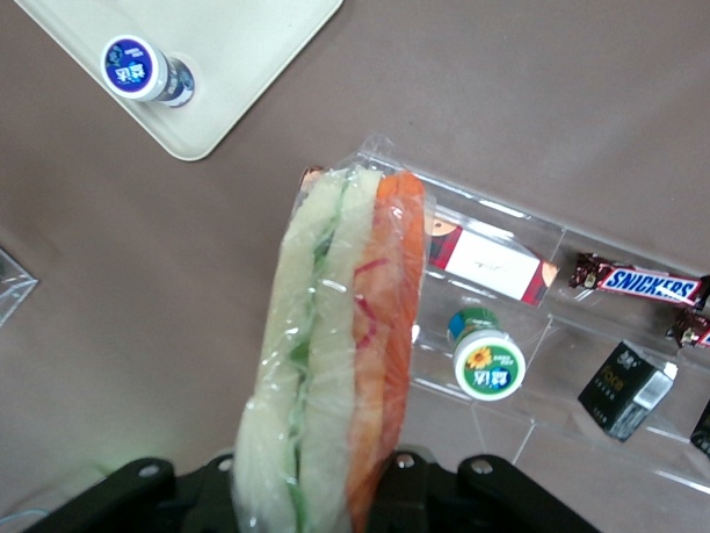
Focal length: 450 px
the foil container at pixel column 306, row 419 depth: not visible
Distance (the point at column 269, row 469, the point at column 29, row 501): 73cm
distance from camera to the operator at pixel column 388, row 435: not in this picture
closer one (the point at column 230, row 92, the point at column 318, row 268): the point at column 318, row 268
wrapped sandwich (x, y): column 334, row 361
